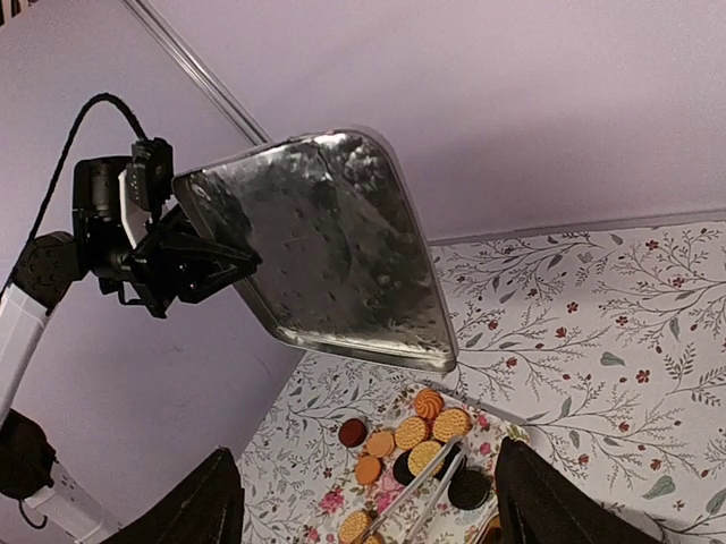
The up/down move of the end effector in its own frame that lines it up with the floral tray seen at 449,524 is 0.31 metres down.
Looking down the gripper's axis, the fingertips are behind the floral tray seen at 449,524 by 0.14 metres.
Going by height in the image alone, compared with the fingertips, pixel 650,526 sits lower.
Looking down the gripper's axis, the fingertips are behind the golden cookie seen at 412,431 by 0.27 metres.
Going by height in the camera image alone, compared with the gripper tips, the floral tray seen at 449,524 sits lower.
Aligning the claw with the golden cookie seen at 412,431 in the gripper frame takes 0.06 metres right and 0.30 metres down.
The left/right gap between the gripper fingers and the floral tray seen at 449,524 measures 0.09 metres right.
